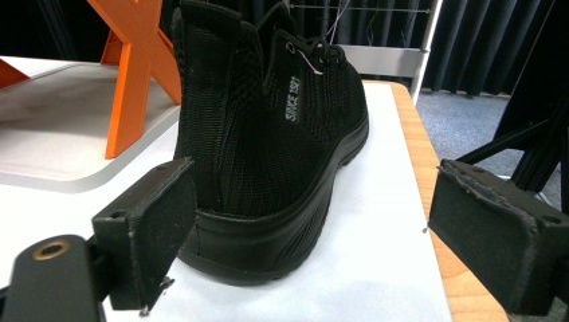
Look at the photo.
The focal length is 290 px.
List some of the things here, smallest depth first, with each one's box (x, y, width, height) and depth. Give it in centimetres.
- black shoe: [173, 0, 195, 283], 15.9 cm
- white paper sheet: [0, 83, 451, 239], 16.3 cm
- orange plastic stand: [87, 0, 94, 158], 24.3 cm
- white plastic tray: [0, 59, 178, 133], 27.8 cm
- black curtain: [0, 0, 109, 62], 148.1 cm
- white metal rack: [284, 0, 159, 103], 156.4 cm
- black curtain: [291, 0, 259, 95], 188.7 cm

